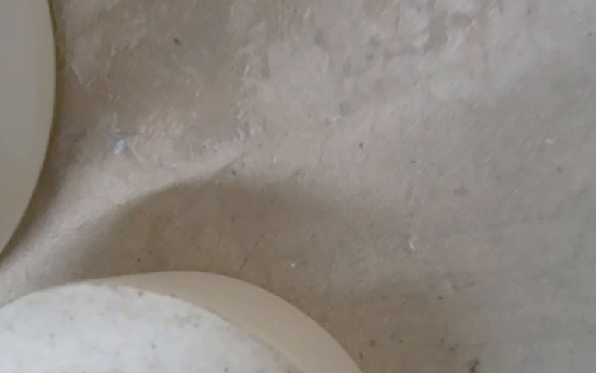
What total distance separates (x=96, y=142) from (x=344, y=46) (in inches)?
2.72

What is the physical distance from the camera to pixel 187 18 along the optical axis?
0.142m

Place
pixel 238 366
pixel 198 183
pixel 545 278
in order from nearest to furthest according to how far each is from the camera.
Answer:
pixel 238 366 < pixel 545 278 < pixel 198 183

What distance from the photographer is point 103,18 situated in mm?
147

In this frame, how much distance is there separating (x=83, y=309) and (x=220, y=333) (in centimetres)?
2.8

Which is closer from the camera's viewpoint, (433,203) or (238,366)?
(238,366)

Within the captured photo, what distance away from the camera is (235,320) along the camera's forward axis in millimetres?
96

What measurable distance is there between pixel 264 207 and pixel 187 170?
0.022m

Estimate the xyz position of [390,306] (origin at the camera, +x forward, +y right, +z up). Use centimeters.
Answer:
(12.4, 2.3, -2.8)

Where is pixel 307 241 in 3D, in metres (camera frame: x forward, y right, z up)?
(0.130, 0.003, -0.014)

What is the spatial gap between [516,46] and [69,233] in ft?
0.398

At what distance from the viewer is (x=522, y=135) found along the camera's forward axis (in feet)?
0.397

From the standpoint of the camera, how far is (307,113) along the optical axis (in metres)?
0.133

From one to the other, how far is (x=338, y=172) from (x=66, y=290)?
65 millimetres

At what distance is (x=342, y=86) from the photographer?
0.432 ft

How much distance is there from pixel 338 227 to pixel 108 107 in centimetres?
6.8

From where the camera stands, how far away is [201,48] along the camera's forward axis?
140 mm

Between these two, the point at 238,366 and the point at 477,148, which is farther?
the point at 477,148

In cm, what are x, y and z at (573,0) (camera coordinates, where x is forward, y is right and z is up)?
(12.1, 6.3, 3.8)

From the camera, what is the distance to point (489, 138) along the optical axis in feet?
0.402

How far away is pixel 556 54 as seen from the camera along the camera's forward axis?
0.121 m

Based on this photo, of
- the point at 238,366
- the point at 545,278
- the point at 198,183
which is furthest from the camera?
the point at 198,183
